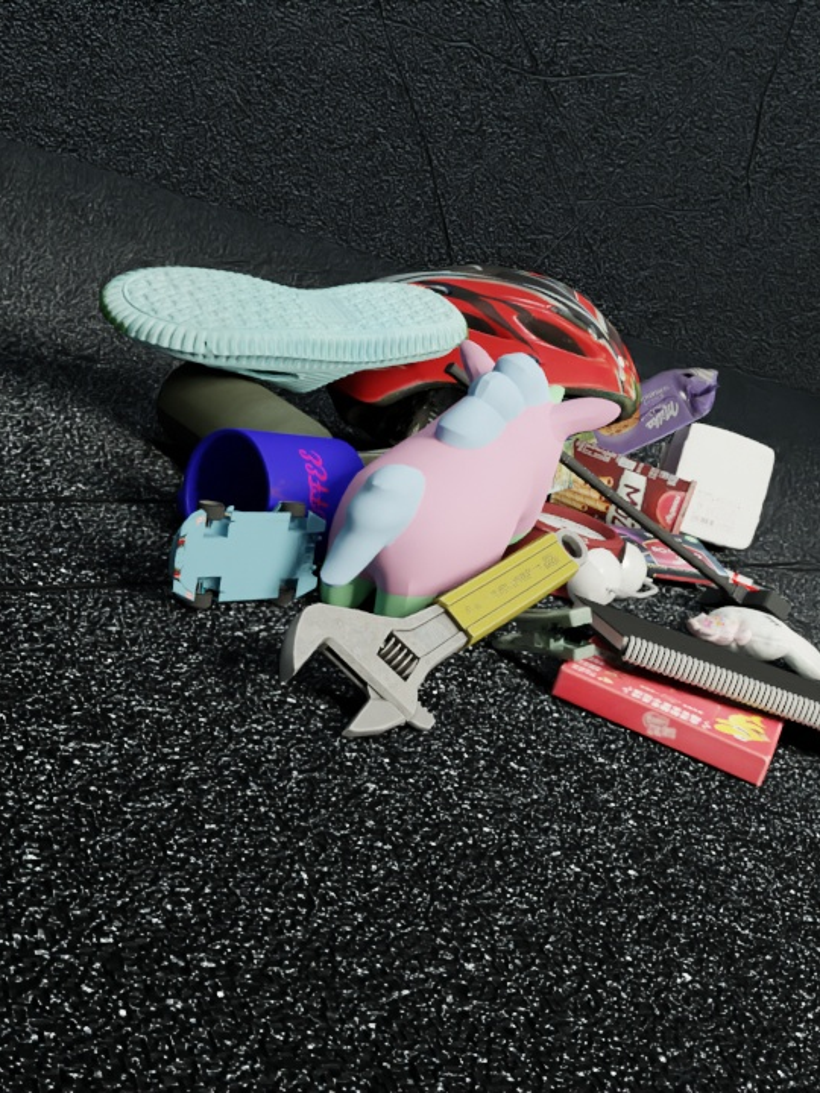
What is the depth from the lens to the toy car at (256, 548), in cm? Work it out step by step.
Opposite edges: (172, 543), (320, 542)
True span across the view ≈ 8.3 cm
Apparent span = √((320 − 172)² + (543 − 542)²) = 148 px
Focal length ≈ 1390 px
Depth = focal length × true span ÷ apparent span = 1390 × 8.3 ÷ 148 = 78.0 cm
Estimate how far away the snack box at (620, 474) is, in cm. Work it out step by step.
Opposite edges: (565, 446), (692, 494)
True span across the view ≈ 12.4 cm
Apparent span = √((692 − 565)² + (494 − 446)²) = 136 px
Depth = focal length × true span ÷ apparent span = 1390 × 12.4 ÷ 136 = 126.7 cm
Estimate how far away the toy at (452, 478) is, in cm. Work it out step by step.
Opposite edges: (532, 357), (331, 604)
True span across the view ≈ 19.4 cm
Apparent span = √((532 − 331)² + (604 − 357)²) = 318 px
Depth = focal length × true span ÷ apparent span = 1390 × 19.4 ÷ 318 = 84.8 cm
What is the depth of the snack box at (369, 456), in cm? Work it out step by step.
Opposite edges: (362, 460), (573, 478)
True span across the view ≈ 16.3 cm
Apparent span = √((573 − 362)² + (478 − 460)²) = 212 px
Depth = focal length × true span ÷ apparent span = 1390 × 16.3 ÷ 212 = 106.9 cm
